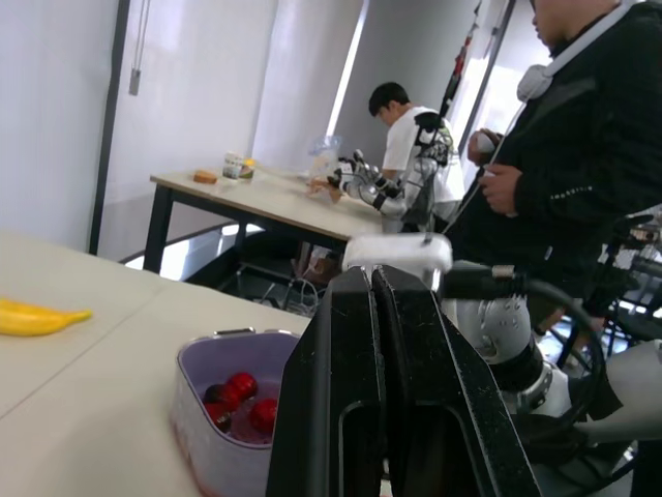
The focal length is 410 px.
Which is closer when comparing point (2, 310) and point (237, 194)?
point (2, 310)

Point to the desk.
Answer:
(93, 414)

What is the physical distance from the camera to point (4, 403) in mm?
350

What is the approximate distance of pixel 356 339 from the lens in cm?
6.5

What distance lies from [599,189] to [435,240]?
818mm

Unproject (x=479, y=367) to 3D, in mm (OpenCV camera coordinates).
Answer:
(23, 19, 65)

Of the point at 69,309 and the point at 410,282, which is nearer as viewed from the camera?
the point at 410,282

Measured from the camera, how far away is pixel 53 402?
0.37 m

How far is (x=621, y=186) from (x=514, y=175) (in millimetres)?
198

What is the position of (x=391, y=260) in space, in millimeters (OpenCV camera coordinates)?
(24, 5, 163)

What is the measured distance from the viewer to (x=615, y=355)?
0.33 meters

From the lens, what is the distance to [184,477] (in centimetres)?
32.7

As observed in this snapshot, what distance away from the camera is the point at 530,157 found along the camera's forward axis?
2.951 ft

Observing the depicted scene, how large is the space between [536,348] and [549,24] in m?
0.91

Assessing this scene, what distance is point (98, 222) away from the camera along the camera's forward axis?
119.4 cm

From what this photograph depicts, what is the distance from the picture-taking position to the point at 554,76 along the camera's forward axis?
0.90 meters

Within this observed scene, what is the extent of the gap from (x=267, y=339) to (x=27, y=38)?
893 millimetres
